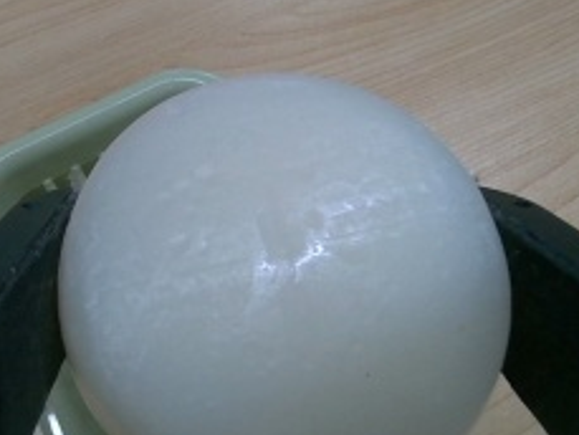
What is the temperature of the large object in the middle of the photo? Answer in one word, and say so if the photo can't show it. Unknown
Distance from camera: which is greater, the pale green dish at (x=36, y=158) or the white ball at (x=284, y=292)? pale green dish
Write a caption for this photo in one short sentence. A round white object sits between dark gripper jaws above a pale green container on a wood-grain surface.
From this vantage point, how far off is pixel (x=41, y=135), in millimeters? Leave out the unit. 141
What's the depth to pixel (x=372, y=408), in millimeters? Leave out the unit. 69
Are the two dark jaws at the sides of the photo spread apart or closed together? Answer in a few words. Spread apart
